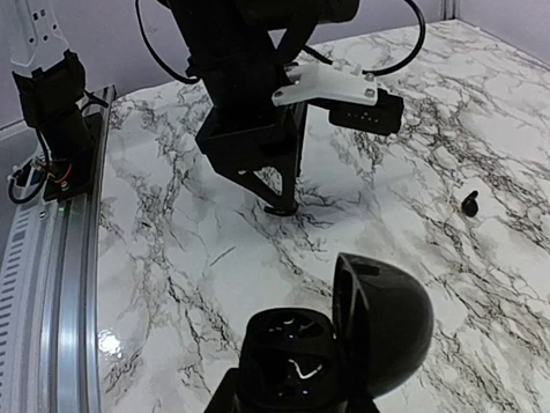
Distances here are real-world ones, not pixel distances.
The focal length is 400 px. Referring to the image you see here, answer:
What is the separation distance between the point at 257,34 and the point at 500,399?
0.293 metres

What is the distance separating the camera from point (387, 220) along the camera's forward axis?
347 mm

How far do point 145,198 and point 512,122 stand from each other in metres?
0.449

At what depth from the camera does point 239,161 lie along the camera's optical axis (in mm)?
288

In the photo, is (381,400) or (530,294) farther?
(530,294)

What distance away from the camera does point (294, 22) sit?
209 mm

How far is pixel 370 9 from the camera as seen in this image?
72.0 centimetres

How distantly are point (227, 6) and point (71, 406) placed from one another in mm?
307

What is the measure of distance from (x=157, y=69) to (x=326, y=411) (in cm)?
72.7

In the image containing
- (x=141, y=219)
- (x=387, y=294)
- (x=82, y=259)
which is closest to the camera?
(x=387, y=294)

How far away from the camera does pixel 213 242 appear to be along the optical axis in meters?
0.359

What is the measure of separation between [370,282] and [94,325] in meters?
0.300

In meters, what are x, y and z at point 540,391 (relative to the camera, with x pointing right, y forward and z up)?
(0.177, 0.208, -0.129)

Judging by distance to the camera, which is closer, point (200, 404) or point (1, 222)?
point (200, 404)

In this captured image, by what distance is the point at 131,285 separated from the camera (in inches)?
13.09

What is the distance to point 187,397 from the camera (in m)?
0.252

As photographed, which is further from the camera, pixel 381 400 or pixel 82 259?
pixel 82 259

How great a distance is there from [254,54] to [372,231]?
7.12 inches

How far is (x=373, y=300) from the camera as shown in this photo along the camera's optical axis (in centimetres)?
7.0

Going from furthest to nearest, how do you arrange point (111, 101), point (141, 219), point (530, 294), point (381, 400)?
1. point (111, 101)
2. point (141, 219)
3. point (530, 294)
4. point (381, 400)

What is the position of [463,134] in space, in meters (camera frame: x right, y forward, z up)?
(0.220, 0.423, 0.081)

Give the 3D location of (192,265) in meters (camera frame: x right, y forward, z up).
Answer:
(-0.072, 0.341, -0.052)

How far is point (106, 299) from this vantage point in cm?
32.3
